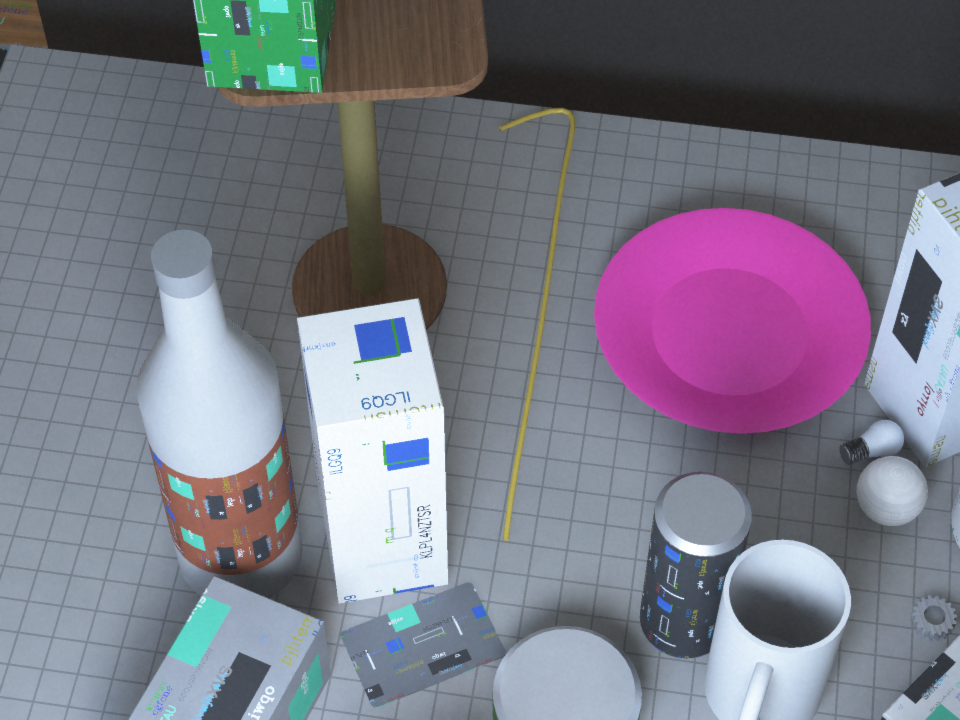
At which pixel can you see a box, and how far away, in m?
(377, 447), 1.100 m

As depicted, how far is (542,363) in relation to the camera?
4.381 feet

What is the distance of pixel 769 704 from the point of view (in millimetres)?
1147

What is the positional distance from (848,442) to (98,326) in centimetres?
49.2

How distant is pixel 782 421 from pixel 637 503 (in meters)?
0.106

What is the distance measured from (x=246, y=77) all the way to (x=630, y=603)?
397 mm

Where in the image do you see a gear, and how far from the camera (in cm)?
(937, 608), 123.0 cm

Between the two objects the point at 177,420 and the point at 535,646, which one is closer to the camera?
the point at 177,420

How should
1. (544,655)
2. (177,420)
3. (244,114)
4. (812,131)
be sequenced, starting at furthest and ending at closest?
(812,131) > (244,114) > (544,655) > (177,420)

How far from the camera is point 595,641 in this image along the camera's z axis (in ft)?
3.885

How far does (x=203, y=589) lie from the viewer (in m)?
1.228

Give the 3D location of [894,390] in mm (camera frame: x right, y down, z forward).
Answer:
(260, 19, 1288)

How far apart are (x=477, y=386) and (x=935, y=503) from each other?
29.8 centimetres

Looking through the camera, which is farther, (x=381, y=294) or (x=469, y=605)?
(x=381, y=294)

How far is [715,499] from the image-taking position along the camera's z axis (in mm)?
1123

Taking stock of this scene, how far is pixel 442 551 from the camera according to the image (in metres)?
1.208

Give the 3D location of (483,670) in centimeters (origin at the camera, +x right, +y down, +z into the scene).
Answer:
(0.2, 18.3, 121.2)

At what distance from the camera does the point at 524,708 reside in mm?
1161

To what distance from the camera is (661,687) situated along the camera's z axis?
120.6 centimetres
